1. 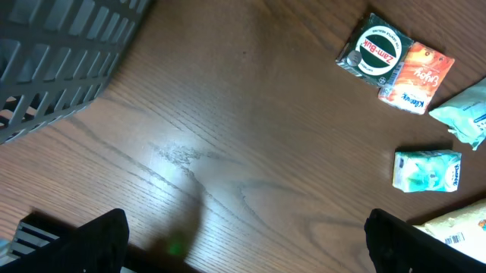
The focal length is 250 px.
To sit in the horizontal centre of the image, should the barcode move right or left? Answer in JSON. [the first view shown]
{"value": "left"}
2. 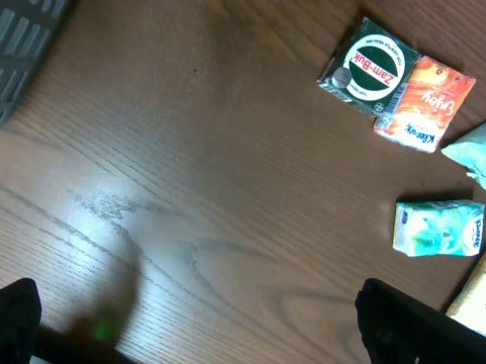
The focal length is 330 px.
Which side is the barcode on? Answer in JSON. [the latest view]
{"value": "right"}
